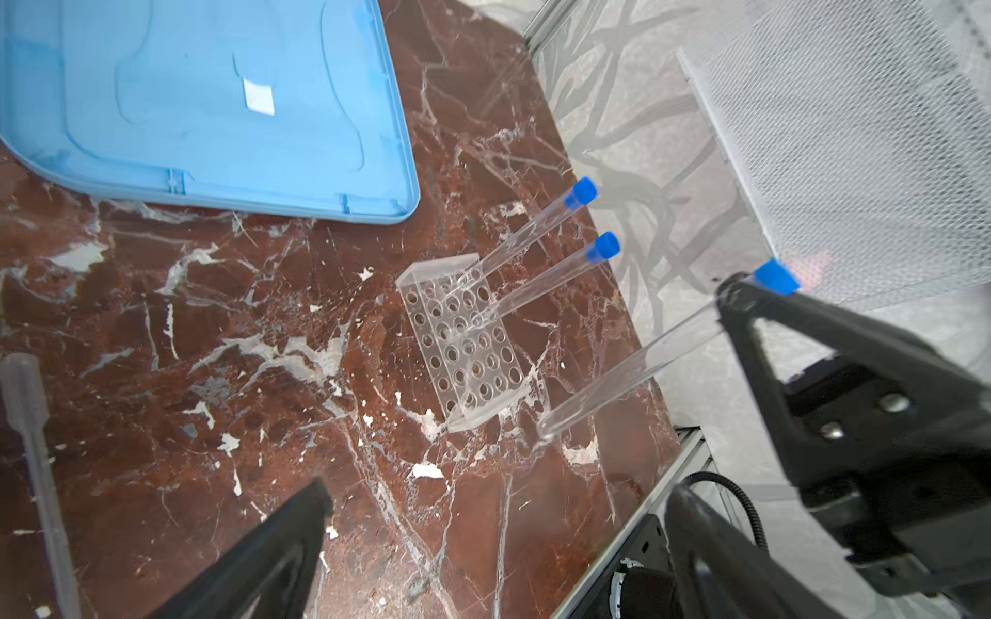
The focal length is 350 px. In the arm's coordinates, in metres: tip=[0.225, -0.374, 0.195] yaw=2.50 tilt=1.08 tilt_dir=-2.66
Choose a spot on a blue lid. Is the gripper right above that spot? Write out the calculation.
Blue lid: pixel (203, 107)
Where the gripper would land: (308, 501)
Error right in the picture: about -0.122 m
Error up in the picture: about 0.237 m
Picture right, in the arm's axes = (cos(yaw), sin(yaw)) = (cos(2.50), sin(2.50)) = (-0.801, 0.598)
Picture up, in the arm's axes = (-sin(yaw), cos(yaw)) = (-0.598, -0.801)
Move = error right * picture right + error up * picture up = -0.122 * (-0.801, 0.598) + 0.237 * (-0.598, -0.801) = (-0.044, -0.263) m
Target = tip + move = (0.225, -0.374) + (-0.044, -0.263) = (0.181, -0.637) m
Distance to move = sqrt((-0.044)^2 + (-0.263)^2) = 0.267 m
Lined up (within 0.02 m)? 0.267 >= 0.02, so no
